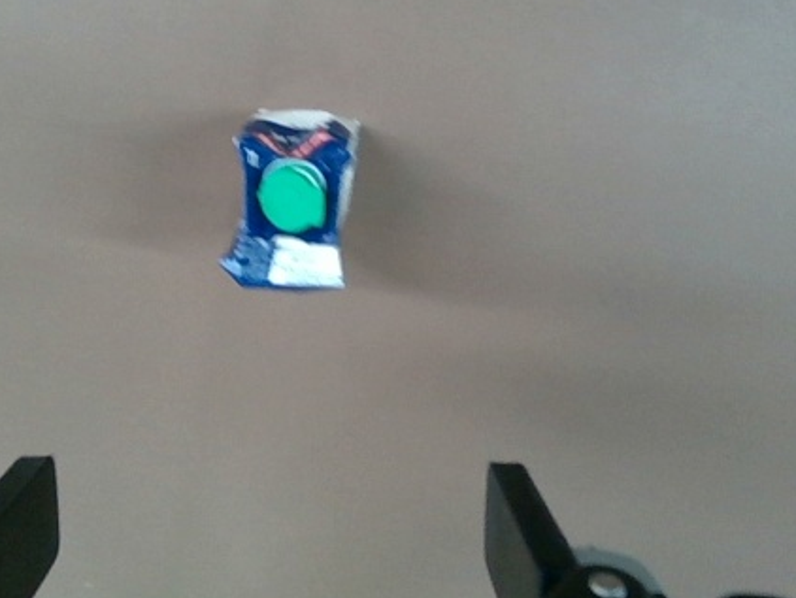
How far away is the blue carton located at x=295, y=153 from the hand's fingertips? 226 mm
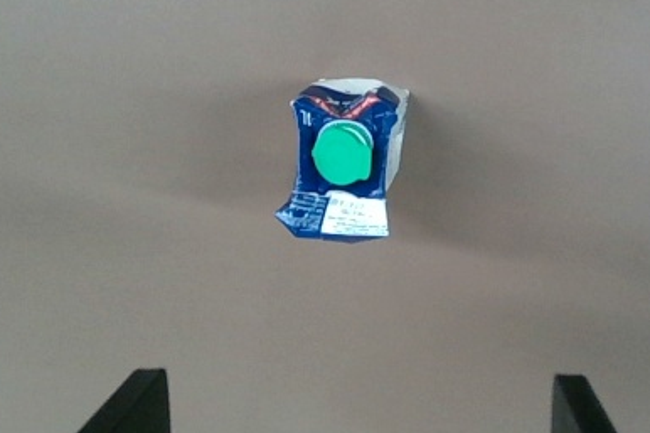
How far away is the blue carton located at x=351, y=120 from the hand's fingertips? 205 mm
